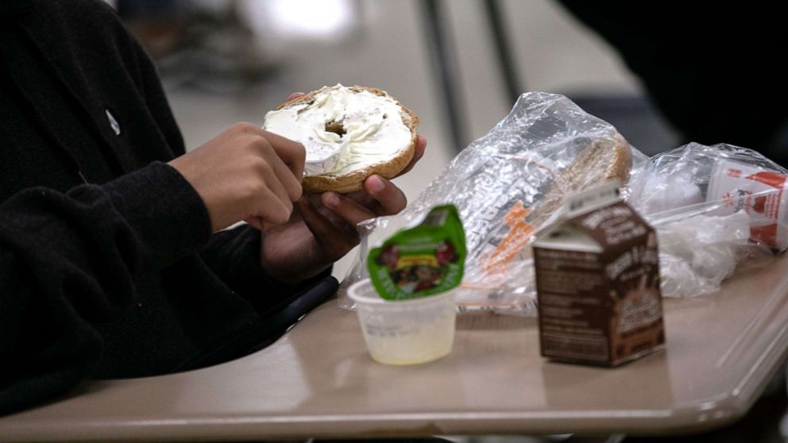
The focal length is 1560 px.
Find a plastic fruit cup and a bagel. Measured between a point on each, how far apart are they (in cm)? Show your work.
Plastic fruit cup: pixel (404, 325), depth: about 89.6 cm
Bagel: pixel (347, 135), depth: about 111.8 cm
Gap in the image plane: about 12.8 cm
Depth gap = 111.8 - 89.6 = 22.2 cm
Total distance = sqrt(gap in the image plane^2 + depth gap^2) = sqrt(12.8^2 + 22.2^2) = 25.6 cm
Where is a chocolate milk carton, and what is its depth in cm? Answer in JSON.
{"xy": [598, 282], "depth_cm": 84.5}
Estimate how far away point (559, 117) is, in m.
1.083
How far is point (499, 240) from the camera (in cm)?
99.3
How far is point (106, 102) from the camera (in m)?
1.204
